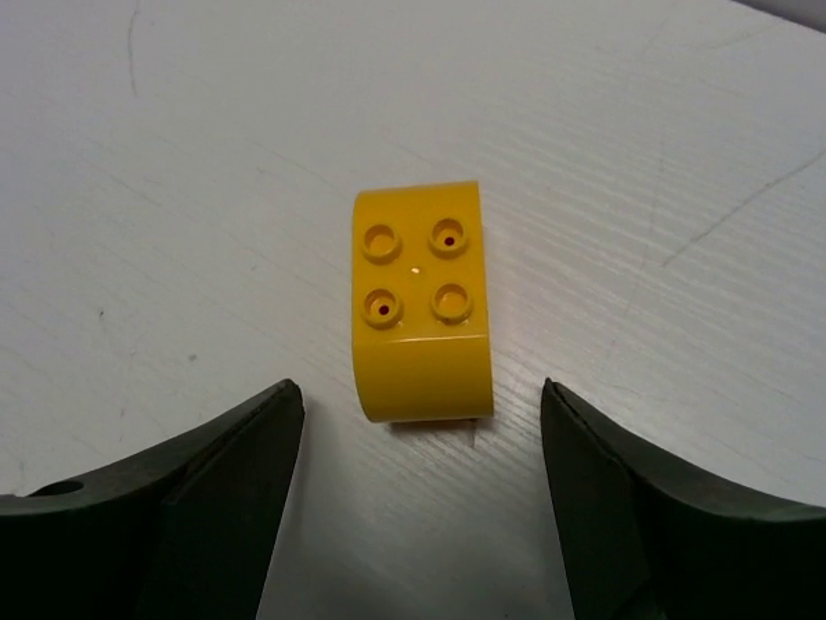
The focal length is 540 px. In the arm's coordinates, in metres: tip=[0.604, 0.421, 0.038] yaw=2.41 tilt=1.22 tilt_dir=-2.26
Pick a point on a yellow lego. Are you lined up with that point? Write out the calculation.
Yellow lego: pixel (422, 361)
Where the gripper would land if lowered straight down: (420, 395)
Offset right in the picture: about 0.005 m
Offset up in the picture: about 0.000 m
Picture right, in the arm's axes = (cos(yaw), sin(yaw)) = (cos(2.41), sin(2.41)) = (-0.744, 0.668)
Picture up, in the arm's axes = (-sin(yaw), cos(yaw)) = (-0.668, -0.744)
Move = offset right * picture right + offset up * picture up = 0.005 * (-0.744, 0.668) + 0.000 * (-0.668, -0.744) = (-0.004, 0.003) m
Goal = tip + move = (0.604, 0.421) + (-0.004, 0.003) = (0.600, 0.424) m
Length of the move = sqrt((-0.004)^2 + 0.003^2) = 0.005 m
Lined up (within 0.02 m)? 0.005 < 0.02, so yes
